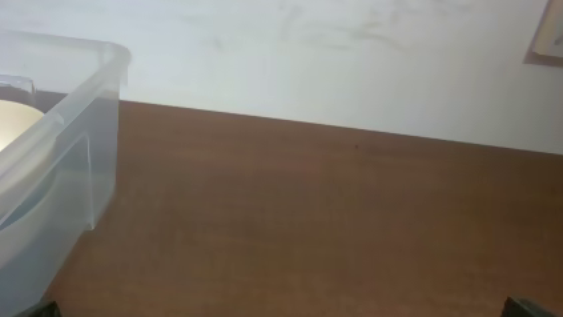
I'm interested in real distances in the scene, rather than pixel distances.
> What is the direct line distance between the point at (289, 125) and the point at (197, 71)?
147 mm
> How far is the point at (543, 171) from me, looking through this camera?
579 mm
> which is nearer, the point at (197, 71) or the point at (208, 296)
the point at (208, 296)
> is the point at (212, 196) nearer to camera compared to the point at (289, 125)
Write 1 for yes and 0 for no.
1
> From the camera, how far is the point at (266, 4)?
550 mm
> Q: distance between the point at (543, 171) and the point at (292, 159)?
342 mm
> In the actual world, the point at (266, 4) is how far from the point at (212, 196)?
266 mm
